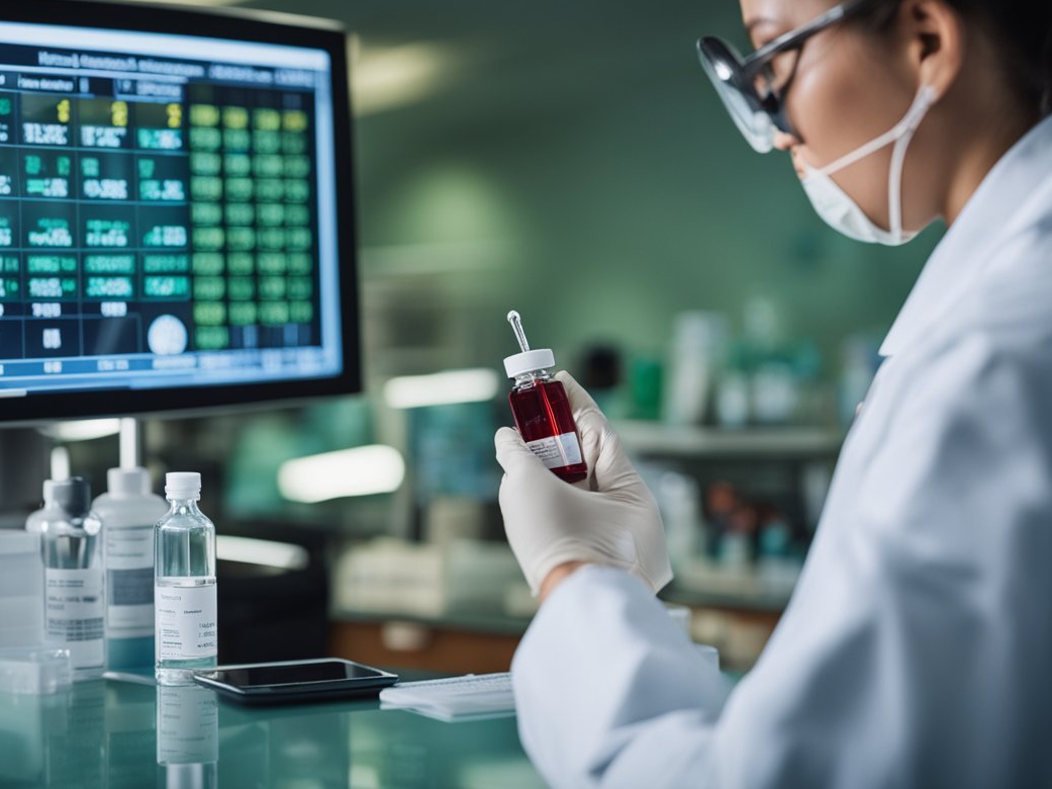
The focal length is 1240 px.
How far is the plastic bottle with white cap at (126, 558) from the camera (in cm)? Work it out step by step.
Edge pixels: (133, 468), (116, 671)
Actual size ≈ 21.1 cm
Size in pixels = √((133 - 116)² + (671 - 468)²) = 204 px
Depth = focal length · actual size / size in pixels = 1240 · 21.1 / 204 = 128.3 cm
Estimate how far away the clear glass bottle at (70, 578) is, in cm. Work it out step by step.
Edge pixels: (56, 481), (90, 678)
Actual size ≈ 19.9 cm
Size in pixels = √((90 - 56)² + (678 - 481)²) = 200 px
Depth = focal length · actual size / size in pixels = 1240 · 19.9 / 200 = 123.4 cm
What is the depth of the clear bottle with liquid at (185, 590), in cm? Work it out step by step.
Edge pixels: (186, 472), (185, 684)
Actual size ≈ 20.3 cm
Size in pixels = √((186 - 185)² + (684 - 472)²) = 212 px
Depth = focal length · actual size / size in pixels = 1240 · 20.3 / 212 = 118.7 cm
